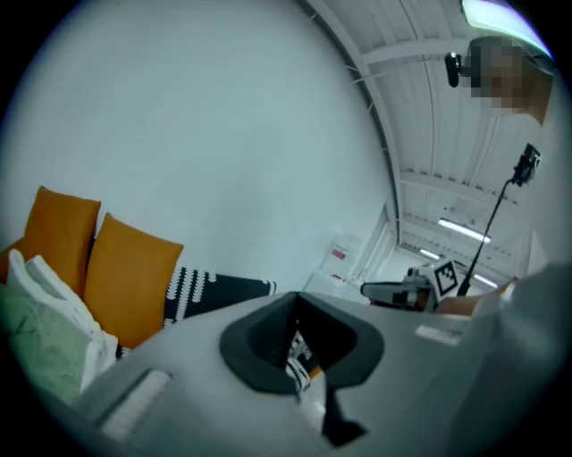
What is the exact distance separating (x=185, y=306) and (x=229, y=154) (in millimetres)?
966

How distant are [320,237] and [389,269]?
5395mm

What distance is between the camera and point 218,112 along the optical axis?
580mm

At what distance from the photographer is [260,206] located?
93.6cm

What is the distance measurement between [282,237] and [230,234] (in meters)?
0.444

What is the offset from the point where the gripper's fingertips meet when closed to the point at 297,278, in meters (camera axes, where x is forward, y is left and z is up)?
(1.262, -0.091, -0.480)

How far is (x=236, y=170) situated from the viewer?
2.508 ft

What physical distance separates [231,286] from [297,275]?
690 mm

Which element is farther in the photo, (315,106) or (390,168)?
(390,168)

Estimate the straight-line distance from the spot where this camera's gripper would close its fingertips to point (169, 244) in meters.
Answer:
0.816

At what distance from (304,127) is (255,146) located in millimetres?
481

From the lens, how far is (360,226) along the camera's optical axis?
196.8 cm

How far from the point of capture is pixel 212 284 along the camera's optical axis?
0.791 m

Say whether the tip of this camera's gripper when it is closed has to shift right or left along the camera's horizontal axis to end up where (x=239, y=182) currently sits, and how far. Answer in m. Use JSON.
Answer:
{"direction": "left", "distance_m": 0.309}

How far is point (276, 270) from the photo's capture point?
3.876ft

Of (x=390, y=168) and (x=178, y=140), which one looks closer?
(x=178, y=140)

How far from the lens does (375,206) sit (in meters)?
2.158

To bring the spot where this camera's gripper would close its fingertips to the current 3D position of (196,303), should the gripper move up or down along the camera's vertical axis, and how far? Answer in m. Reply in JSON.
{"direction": "down", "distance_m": 0.426}

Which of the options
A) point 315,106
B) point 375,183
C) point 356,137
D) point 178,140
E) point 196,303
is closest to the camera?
point 178,140

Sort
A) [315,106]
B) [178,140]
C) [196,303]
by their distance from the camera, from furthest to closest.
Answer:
[315,106], [196,303], [178,140]

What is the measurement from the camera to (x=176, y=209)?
61.1cm

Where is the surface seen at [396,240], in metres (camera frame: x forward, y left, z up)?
(4.891, -4.683, -0.553)

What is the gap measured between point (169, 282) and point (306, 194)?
118.0 cm

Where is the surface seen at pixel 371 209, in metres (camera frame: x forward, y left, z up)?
(2.074, -1.423, 0.316)

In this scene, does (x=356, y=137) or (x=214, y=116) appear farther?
(x=356, y=137)

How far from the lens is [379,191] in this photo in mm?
2133

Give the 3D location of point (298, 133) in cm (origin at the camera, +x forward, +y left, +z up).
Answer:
(93.8, -8.8, 74.9)
